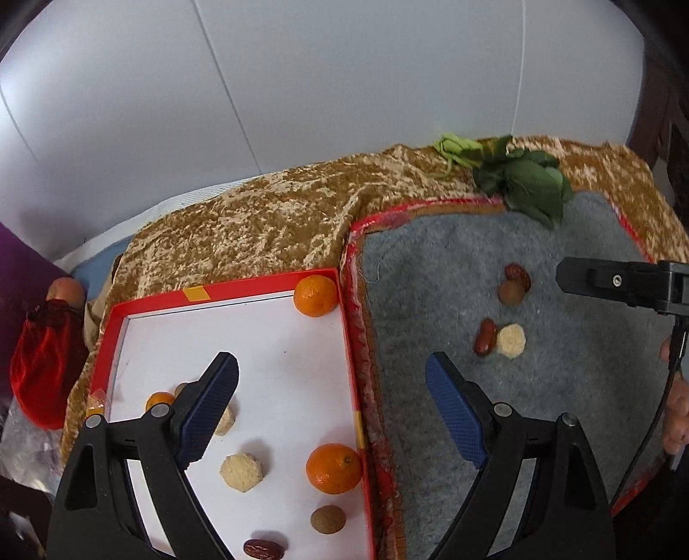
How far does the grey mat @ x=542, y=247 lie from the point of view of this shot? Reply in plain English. The grey mat @ x=542, y=247 sits about 20.4 cm away.
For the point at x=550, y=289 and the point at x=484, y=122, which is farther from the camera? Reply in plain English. The point at x=484, y=122, by depth.
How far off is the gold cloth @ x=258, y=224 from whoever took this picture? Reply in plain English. 28.3 cm or so.
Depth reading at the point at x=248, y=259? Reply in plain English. I'd say 26.0 cm.
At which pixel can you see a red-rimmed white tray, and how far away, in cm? x=224, y=293, 23.0 cm
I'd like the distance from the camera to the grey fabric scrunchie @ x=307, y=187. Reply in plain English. I can't answer that: there isn't a grey fabric scrunchie in the photo.
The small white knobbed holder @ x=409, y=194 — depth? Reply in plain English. No small white knobbed holder in view, so I can't say.
